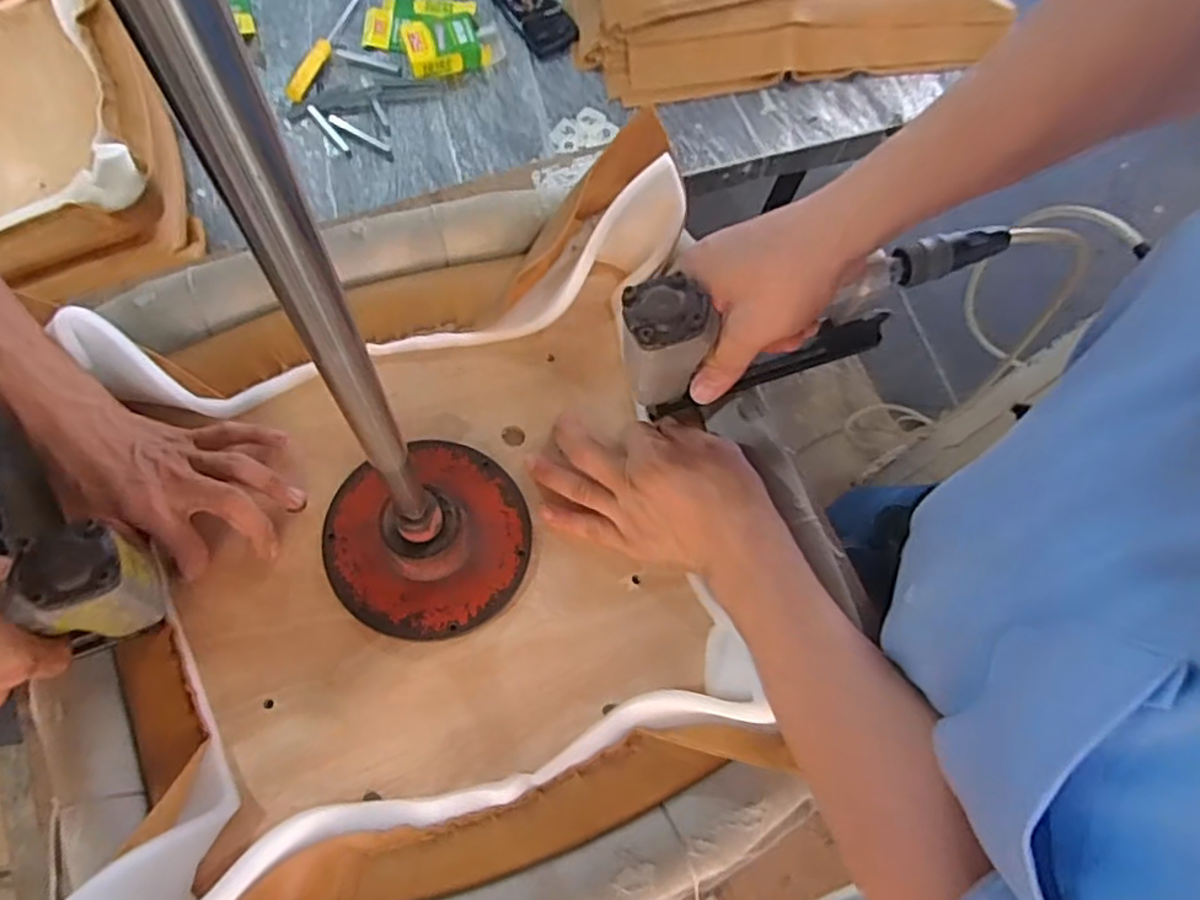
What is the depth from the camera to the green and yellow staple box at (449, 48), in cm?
105.1
